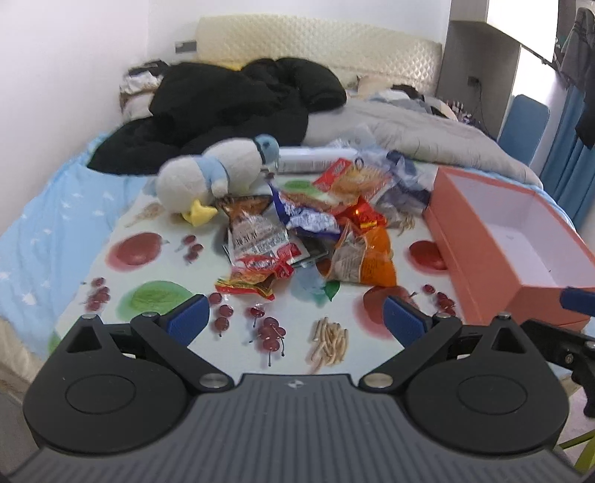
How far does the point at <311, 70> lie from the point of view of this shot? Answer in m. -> 0.802 m
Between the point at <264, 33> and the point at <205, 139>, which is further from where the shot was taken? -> The point at <264, 33>
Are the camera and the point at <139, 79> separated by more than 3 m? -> No
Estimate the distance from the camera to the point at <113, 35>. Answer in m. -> 1.095 m
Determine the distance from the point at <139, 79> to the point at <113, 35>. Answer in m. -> 0.395 m
